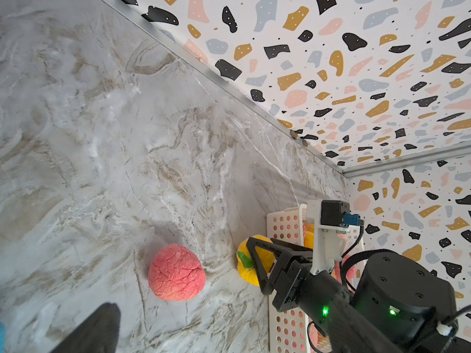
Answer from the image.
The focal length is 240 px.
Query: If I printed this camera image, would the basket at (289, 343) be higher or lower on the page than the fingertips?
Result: Lower.
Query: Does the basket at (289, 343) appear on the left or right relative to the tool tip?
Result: Right.
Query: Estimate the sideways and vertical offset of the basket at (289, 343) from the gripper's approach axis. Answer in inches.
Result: Right by 4.1 in and down by 11.8 in.
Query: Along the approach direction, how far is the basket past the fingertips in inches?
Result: 6.4 in.
